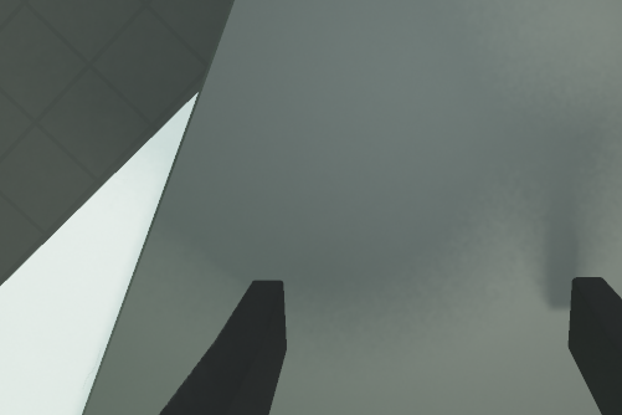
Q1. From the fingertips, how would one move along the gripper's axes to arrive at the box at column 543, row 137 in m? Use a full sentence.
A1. The move that takes the tool tip to the box at column 543, row 137, in its own frame, is 0.024 metres right, 0.032 metres up and 0.013 metres forward.

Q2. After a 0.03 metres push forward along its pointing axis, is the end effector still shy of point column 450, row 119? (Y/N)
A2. N.

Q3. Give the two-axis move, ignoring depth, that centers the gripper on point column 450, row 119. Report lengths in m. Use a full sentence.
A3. Pointing the fingers straight at point column 450, row 119 calls for a shift of 0.005 metres right and 0.036 metres up.

